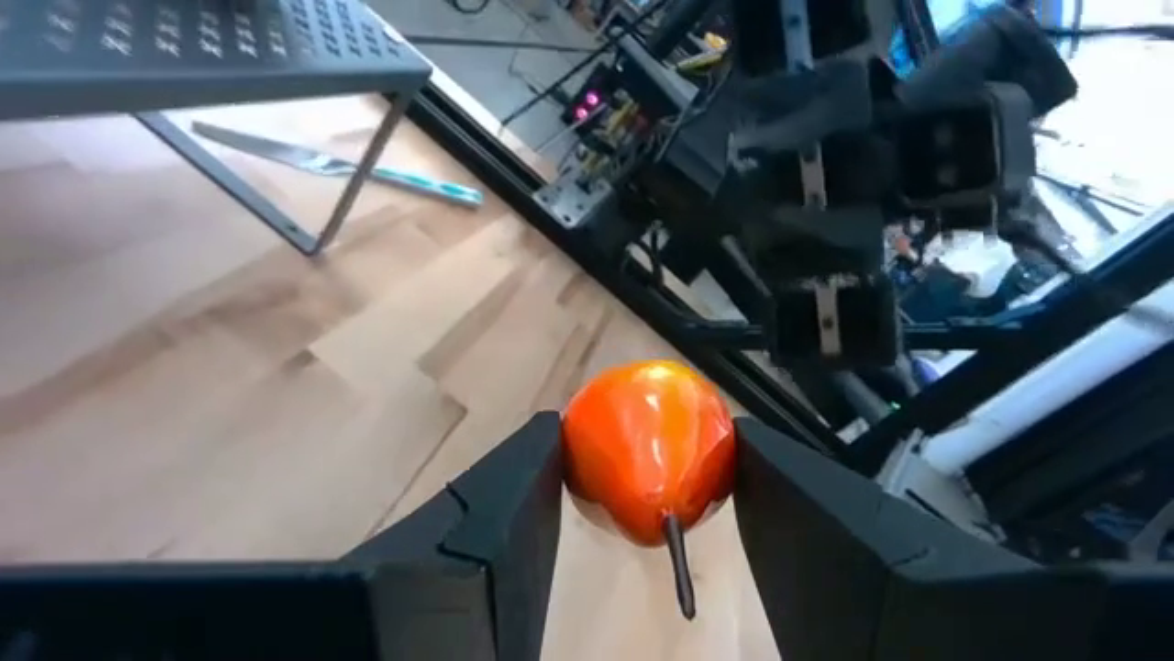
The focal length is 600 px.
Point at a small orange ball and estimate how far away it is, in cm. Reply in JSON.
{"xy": [646, 447], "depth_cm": 8.8}
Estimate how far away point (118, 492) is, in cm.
20.9
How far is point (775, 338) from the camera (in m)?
0.30
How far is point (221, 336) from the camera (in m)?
0.28
